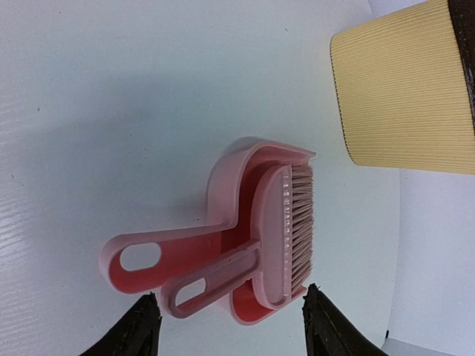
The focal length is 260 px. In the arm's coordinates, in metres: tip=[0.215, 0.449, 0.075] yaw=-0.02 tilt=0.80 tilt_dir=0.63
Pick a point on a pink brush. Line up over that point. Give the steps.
Pink brush: pixel (285, 230)
Where the gripper would land: (181, 278)
Error right in the image: about 0.093 m
Error up in the image: about 0.010 m
Image right, in the arm's axes = (cos(yaw), sin(yaw)) = (cos(-0.02), sin(-0.02)) = (1.000, -0.020)
Image up, in the arm's axes = (-sin(yaw), cos(yaw)) = (0.020, 1.000)
Move = error right * image right + error up * image up = 0.093 * (1.000, -0.020) + 0.010 * (0.020, 1.000) = (0.093, 0.008) m
Target = tip + move = (0.215, 0.449) + (0.093, 0.008) = (0.308, 0.457) m
Length of the move = sqrt(0.093^2 + 0.008^2) = 0.093 m
Lined up before moving (within 0.02 m)? 0.093 >= 0.02, so no
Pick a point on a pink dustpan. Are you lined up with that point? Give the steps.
Pink dustpan: pixel (223, 193)
Where the gripper would land: (181, 278)
Error right in the image: about 0.039 m
Error up in the image: about 0.042 m
Image right, in the arm's axes = (cos(yaw), sin(yaw)) = (cos(-0.02), sin(-0.02)) = (1.000, -0.020)
Image up, in the arm's axes = (-sin(yaw), cos(yaw)) = (0.020, 1.000)
Move = error right * image right + error up * image up = 0.039 * (1.000, -0.020) + 0.042 * (0.020, 1.000) = (0.040, 0.041) m
Target = tip + move = (0.215, 0.449) + (0.040, 0.041) = (0.255, 0.490) m
Length of the move = sqrt(0.040^2 + 0.041^2) = 0.057 m
Lined up (within 0.02 m)? 0.057 >= 0.02, so no
